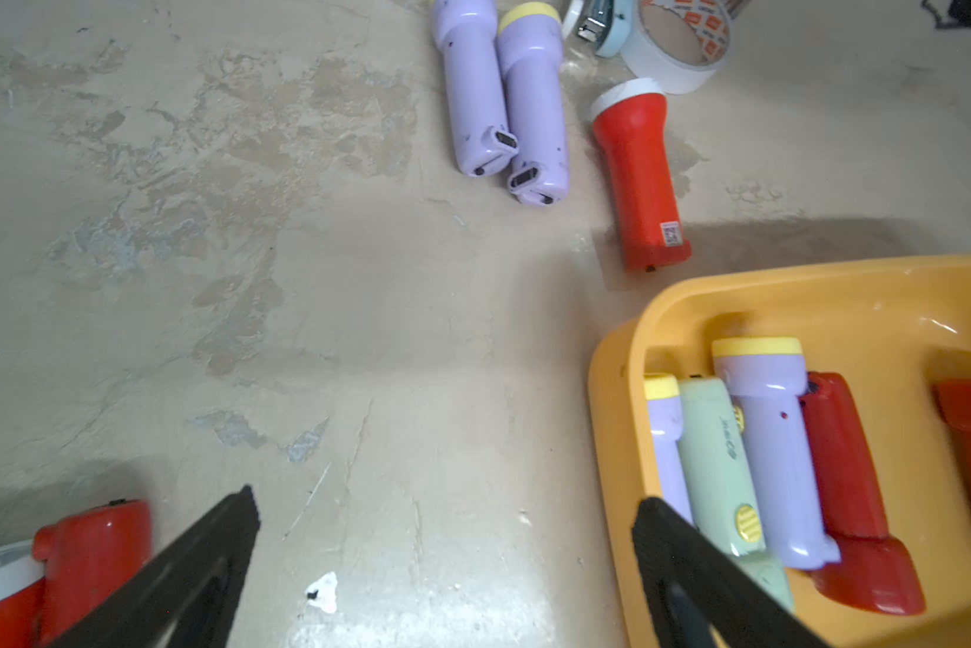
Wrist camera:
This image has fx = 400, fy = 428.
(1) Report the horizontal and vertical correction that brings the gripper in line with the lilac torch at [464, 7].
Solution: right: 0.009 m / up: 0.129 m
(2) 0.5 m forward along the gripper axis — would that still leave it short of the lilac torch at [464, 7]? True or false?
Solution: false
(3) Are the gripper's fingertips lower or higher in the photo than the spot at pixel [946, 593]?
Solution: higher
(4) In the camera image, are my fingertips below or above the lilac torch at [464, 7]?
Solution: below
